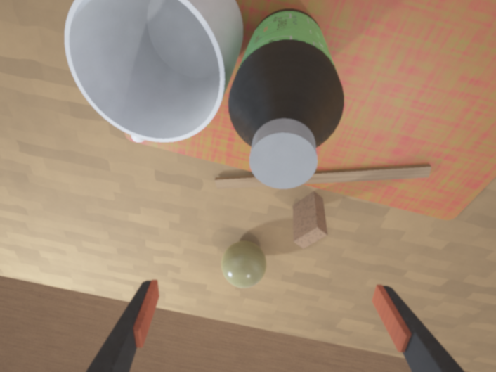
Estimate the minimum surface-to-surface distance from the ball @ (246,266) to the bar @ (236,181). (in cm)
9
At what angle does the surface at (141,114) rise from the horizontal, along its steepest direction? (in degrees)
89
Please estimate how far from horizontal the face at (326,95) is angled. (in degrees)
60
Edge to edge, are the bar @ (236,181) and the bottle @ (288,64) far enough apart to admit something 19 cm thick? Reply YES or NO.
NO
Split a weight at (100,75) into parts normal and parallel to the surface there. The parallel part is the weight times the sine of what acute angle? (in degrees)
89
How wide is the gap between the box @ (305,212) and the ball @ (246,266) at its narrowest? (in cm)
8
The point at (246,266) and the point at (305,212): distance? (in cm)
11
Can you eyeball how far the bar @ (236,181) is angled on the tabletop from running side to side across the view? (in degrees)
9
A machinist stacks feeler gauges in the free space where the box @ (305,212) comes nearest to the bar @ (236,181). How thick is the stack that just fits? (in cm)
2
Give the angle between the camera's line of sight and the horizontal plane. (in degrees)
51
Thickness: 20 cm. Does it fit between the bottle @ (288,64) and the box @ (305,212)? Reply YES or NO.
NO
